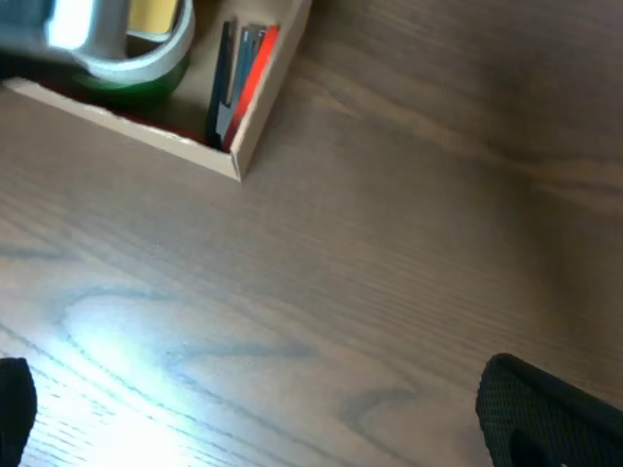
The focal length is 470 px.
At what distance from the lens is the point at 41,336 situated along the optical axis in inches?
13.07

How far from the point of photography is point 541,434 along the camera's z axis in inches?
3.20

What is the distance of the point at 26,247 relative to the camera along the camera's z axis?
33.3cm

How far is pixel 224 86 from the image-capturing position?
34.4cm

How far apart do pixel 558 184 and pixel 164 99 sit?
31.0 cm

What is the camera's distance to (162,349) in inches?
13.50

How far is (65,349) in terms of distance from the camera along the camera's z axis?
0.334 metres

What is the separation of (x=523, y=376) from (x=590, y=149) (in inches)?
14.25

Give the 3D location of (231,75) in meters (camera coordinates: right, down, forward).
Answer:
(-0.061, -0.120, 0.349)

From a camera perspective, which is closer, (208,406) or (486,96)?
(208,406)

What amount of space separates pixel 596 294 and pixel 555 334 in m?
0.044

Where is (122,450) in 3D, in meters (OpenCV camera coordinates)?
(-0.141, 0.161, 0.337)

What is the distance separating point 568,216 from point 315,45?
235 millimetres

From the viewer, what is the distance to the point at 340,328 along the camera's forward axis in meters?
0.360

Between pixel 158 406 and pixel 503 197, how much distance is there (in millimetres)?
306

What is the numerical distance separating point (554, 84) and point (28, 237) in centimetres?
42.5

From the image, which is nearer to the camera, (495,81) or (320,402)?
(320,402)

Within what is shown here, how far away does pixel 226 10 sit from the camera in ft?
1.170

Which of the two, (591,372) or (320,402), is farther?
(591,372)

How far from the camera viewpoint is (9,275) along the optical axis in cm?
33.1

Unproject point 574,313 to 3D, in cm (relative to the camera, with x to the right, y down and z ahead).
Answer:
(19.7, 6.0, 38.2)
